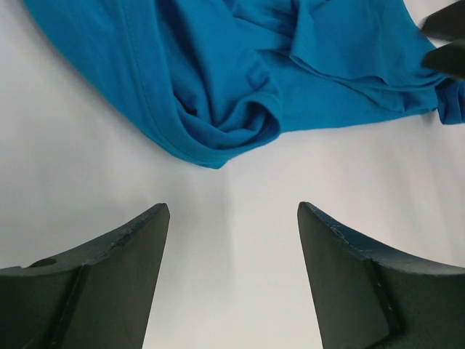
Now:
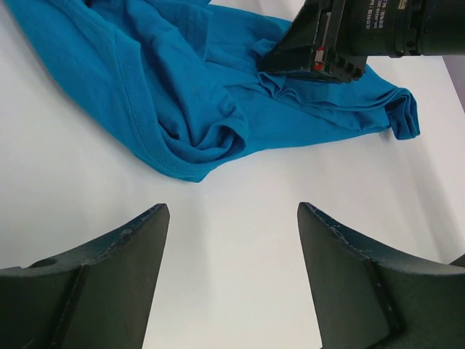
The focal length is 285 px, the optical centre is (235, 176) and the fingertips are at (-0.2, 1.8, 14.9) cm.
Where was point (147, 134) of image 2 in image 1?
[159, 107]
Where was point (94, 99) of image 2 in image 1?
[91, 58]
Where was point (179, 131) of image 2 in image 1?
[197, 106]
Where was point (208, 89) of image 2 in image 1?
[236, 52]
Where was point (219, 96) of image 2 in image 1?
[248, 62]
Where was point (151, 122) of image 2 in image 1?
[164, 92]
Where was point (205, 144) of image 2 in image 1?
[229, 124]
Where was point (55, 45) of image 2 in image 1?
out of view
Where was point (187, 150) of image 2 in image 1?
[207, 130]
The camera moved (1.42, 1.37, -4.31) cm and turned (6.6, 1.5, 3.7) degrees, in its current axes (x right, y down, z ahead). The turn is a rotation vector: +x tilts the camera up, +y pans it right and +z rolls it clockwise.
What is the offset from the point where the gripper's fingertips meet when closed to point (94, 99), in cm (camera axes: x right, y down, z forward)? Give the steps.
Match in image 1: (91, 58)
Lens distortion: small
Corrected for the turn = (91, 58) rotated by (-6.6, -1.5, -3.7) degrees = (81, 103)
Shift in x = 81 − 94 = -13 px
Pixels from centre = 81 − 235 = -154 px
Depth = (focal length × move right − pixels from centre × move ahead) / shift = (285 × 1.42 − (-154) × (-4.31)) / (-13) = (404.7 − 663.74) / (-13) = -259.04 / (-13) = 19.9 cm
Right of the camera ≈ -10.0 cm
Down from the camera ≈ -5.4 cm
Offset = (right, down, depth) − fingertips = (-10.0, -5.4, 19.9) − (-0.2, 1.8, 14.9) = (-9.8, -7.2, 5.0) cm
Between the fingers? no
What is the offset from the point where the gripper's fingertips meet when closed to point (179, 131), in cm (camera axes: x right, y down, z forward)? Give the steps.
Match in image 1: (197, 106)
Lens distortion: small, but there's too little parallax to triangulate reliably
Estimated depth ≈ 22.9 cm
Right of the camera = (x − centre x) × depth / focal length = (179 − 235) × 22.9 / 285 = -4.5 cm
Down from the camera = (y − centre y) × depth / focal length = (131 − 176) × 22.9 / 285 = -3.6 cm
Offset = (right, down, depth) − fingertips = (-4.5, -3.6, 22.9) − (-0.2, 1.8, 14.9) = (-4.3, -5.4, 8.0) cm
Between the fingers? no
